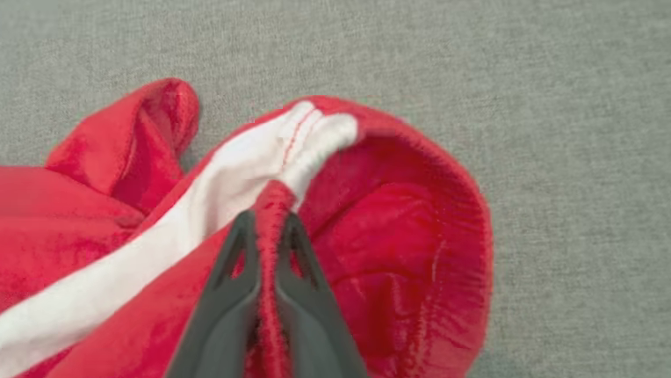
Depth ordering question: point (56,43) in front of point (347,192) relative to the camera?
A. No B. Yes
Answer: A. No
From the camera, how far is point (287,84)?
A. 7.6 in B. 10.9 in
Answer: A. 7.6 in
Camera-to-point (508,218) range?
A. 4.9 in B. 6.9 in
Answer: B. 6.9 in
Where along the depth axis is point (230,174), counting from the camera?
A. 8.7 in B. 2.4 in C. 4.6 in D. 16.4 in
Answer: C. 4.6 in
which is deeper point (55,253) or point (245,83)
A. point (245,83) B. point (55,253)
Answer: A. point (245,83)
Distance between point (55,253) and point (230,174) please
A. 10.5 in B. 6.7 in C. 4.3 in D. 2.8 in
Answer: D. 2.8 in
